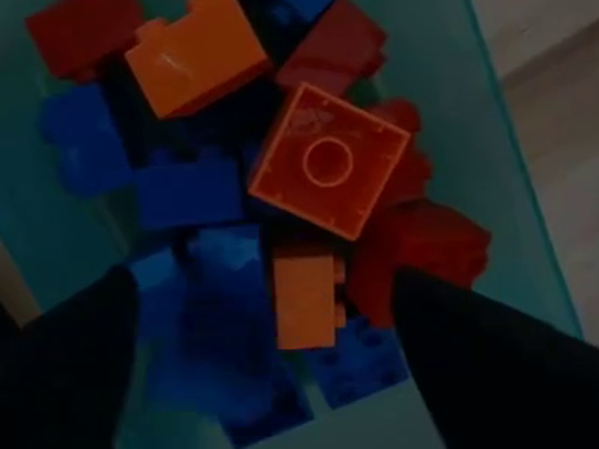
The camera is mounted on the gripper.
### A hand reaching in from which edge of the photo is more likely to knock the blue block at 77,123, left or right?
Left

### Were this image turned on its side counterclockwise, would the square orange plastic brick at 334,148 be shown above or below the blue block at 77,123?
Above

